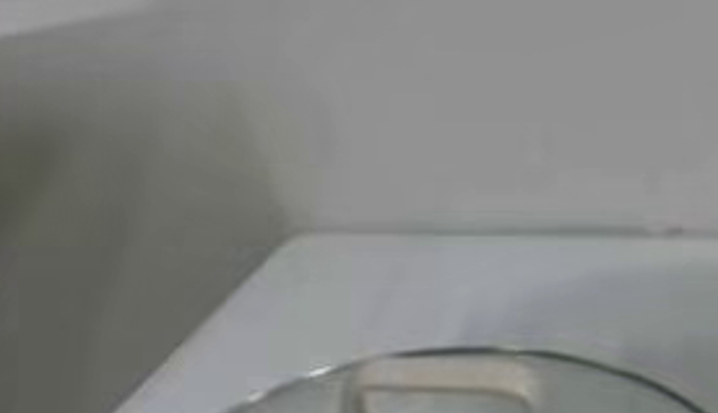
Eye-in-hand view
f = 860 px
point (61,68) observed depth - 76.1 cm
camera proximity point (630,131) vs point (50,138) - point (630,131)
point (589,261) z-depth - 63.9 cm
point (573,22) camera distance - 64.4 cm
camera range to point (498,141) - 68.7 cm
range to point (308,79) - 71.2 cm
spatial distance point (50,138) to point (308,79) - 23.2 cm
